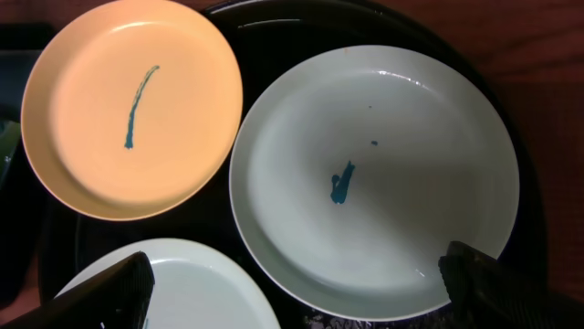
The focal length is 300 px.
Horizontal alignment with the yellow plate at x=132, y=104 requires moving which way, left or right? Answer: Left
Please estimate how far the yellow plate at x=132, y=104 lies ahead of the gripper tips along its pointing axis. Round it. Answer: 18 cm
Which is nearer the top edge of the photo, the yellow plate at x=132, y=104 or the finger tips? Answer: The yellow plate at x=132, y=104
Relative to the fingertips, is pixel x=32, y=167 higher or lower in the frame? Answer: Higher
